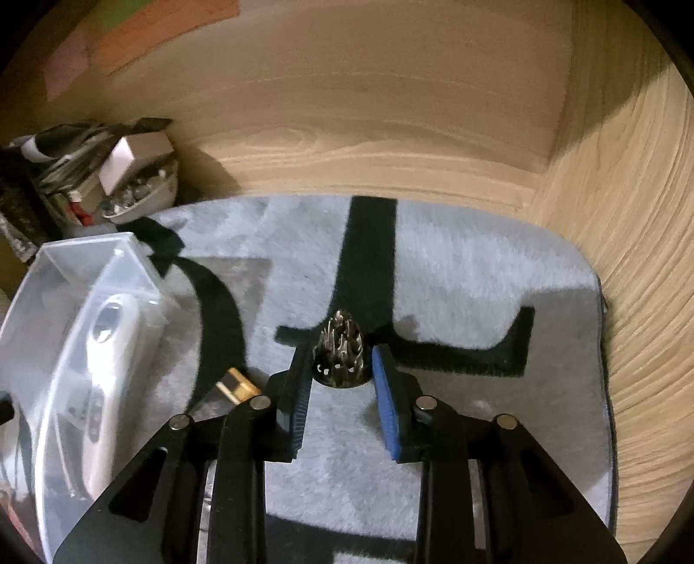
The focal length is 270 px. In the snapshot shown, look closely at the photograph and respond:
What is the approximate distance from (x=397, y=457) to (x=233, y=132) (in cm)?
30.5

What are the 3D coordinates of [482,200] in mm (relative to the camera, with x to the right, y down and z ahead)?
(161, -99, 262)

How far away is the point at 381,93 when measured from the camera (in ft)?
0.64

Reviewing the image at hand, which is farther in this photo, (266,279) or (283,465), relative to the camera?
(266,279)

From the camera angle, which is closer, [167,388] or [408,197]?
[167,388]

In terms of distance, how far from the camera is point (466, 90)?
174mm

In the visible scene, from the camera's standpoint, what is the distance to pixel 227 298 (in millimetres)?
179

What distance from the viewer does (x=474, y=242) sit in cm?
18.8

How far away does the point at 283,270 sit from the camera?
0.19m

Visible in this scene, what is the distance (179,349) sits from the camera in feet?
0.51

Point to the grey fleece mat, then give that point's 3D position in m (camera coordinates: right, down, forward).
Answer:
(476, 269), at (0.099, -0.014, 0.178)

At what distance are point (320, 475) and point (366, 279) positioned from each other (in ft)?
0.42

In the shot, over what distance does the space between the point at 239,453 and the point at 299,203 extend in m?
0.21

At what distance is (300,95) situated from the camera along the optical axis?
0.668ft

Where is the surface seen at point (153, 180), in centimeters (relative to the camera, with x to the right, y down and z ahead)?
(-19.9, -11.4, 21.7)

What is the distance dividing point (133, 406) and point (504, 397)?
0.769 ft

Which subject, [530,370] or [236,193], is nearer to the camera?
[530,370]

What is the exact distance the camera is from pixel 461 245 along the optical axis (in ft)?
0.62
